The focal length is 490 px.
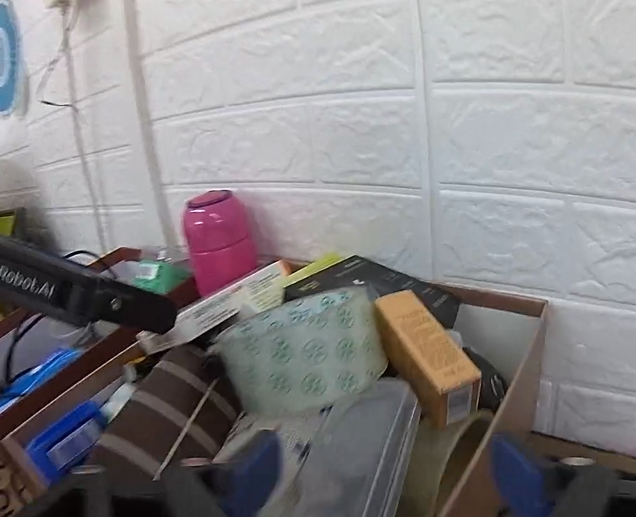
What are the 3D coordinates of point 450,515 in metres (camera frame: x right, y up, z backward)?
(0.054, -0.108, -0.183)

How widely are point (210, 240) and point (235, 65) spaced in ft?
0.524

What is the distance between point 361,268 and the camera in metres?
0.394

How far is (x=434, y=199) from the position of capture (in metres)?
0.362

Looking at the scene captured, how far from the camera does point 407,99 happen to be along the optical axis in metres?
0.346

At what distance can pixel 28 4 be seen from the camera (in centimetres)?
60.8

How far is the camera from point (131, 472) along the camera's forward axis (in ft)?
0.662

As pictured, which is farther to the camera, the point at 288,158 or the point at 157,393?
the point at 288,158

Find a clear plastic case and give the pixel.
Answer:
[356,475]

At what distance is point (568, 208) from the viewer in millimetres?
304

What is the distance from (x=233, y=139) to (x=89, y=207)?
0.328 m

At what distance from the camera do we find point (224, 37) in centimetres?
42.1

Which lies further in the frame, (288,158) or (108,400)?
(288,158)

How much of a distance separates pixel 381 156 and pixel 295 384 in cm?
20.3

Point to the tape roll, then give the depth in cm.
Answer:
(304, 355), 24.3 cm

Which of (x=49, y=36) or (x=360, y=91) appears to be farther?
(x=49, y=36)

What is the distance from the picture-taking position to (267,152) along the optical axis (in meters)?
0.439

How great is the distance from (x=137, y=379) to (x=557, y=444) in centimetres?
32.9

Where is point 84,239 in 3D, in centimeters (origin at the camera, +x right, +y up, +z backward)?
(-36.3, 3.8, -70.7)
